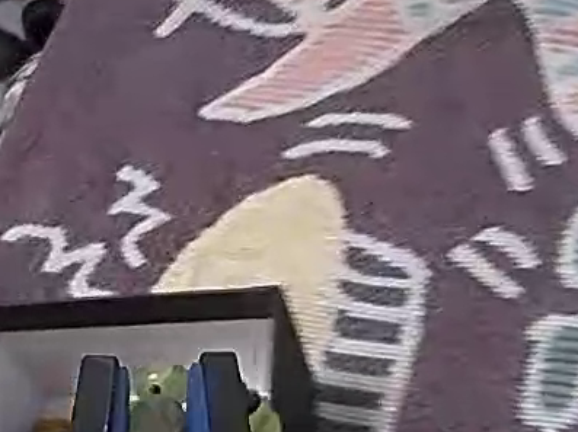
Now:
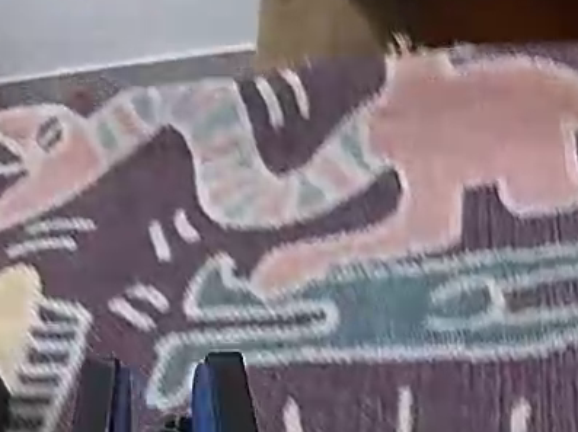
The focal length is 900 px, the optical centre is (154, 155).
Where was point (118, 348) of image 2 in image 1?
[475, 325]
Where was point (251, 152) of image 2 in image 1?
out of view
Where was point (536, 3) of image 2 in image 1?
out of view
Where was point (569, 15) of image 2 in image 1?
out of view
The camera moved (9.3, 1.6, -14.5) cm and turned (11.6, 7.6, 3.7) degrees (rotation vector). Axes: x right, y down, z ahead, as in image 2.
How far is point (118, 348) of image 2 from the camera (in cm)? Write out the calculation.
Same point in image 1: (475, 325)
Lens distortion: too large to triangulate
Depth ≈ 42.5 cm
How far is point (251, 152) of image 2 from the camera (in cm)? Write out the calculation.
Same point in image 1: out of view, so can't triangulate
Depth ≈ 51.5 cm
